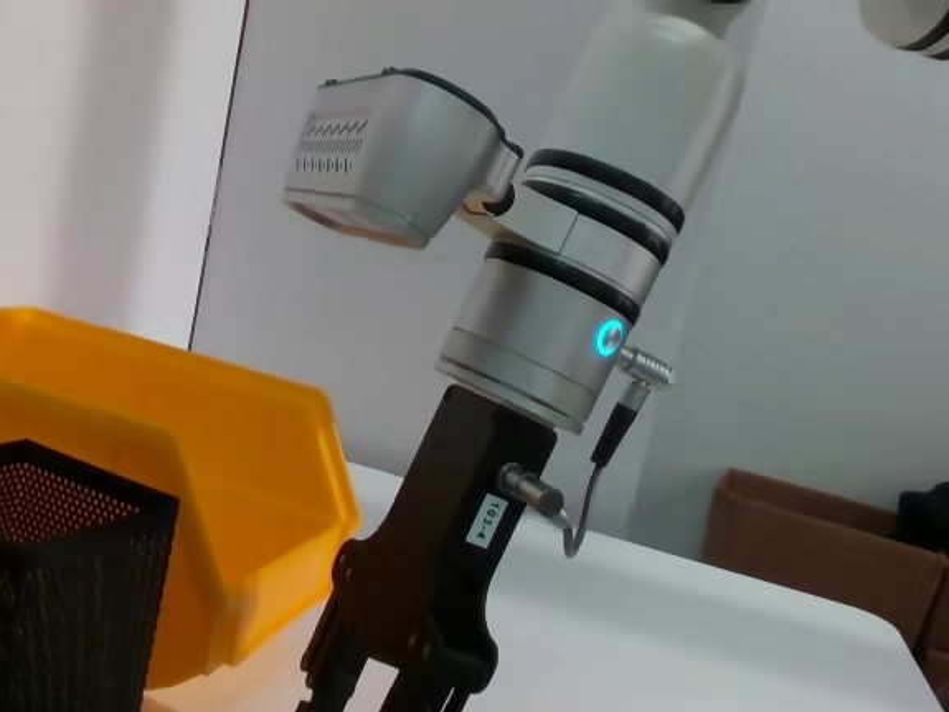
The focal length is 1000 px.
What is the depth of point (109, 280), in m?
0.711
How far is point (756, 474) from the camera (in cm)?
299.7
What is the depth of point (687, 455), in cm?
304.9
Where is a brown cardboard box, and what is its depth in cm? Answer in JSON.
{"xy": [789, 536], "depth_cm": 258.0}
